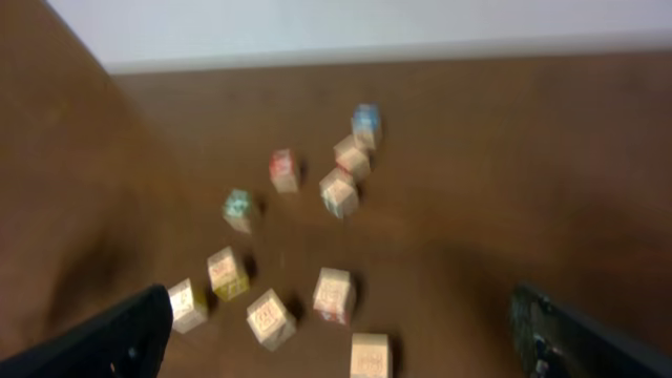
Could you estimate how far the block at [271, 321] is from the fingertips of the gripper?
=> 23.4cm
